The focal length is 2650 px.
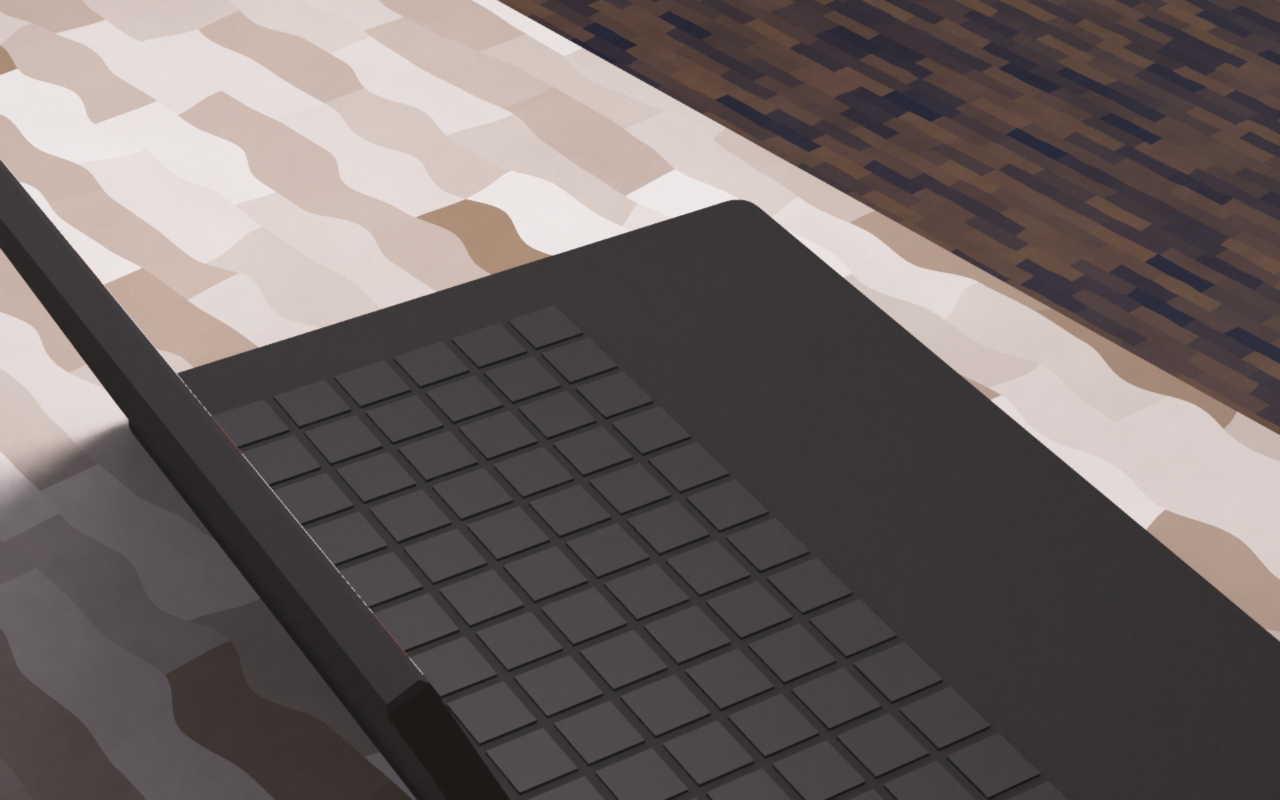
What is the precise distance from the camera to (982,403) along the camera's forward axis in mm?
755

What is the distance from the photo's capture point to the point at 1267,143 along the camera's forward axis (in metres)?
2.76

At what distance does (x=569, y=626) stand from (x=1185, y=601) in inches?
6.33

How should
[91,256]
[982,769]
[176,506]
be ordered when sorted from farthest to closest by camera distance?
[91,256] > [176,506] > [982,769]

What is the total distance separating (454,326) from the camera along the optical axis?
2.541ft

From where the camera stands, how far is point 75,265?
482mm

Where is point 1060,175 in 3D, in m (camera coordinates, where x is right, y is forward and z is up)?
(0.426, 2.690, 0.228)

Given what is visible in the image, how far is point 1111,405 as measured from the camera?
77.7 cm

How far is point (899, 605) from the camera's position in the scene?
0.68 meters

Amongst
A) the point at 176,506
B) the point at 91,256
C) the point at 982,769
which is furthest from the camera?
the point at 91,256

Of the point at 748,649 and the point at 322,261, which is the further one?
the point at 322,261

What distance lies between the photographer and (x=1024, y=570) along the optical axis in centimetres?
69.7

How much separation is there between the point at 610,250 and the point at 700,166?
77mm

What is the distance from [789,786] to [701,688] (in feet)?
0.12

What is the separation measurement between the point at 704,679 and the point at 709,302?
16.6 cm

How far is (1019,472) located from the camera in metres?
0.73

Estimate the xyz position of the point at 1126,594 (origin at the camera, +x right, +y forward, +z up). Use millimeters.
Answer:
(127, 691, -51)

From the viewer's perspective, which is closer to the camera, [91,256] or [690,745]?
[690,745]

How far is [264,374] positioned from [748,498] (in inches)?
5.70

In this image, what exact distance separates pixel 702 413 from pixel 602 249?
0.284ft

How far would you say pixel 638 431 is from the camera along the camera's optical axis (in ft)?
2.42

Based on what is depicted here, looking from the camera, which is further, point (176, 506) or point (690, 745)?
point (176, 506)

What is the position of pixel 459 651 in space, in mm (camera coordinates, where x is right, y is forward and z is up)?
(-45, 661, -63)
